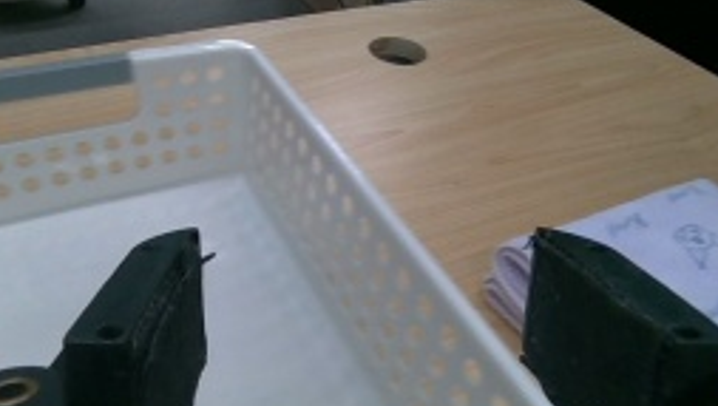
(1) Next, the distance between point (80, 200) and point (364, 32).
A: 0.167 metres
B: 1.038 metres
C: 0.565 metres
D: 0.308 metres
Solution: D
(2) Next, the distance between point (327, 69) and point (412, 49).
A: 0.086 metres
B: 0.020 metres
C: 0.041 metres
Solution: A
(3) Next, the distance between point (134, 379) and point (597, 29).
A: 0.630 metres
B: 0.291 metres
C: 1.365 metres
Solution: A
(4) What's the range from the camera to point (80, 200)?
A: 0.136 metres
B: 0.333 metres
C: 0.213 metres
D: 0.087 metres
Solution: B
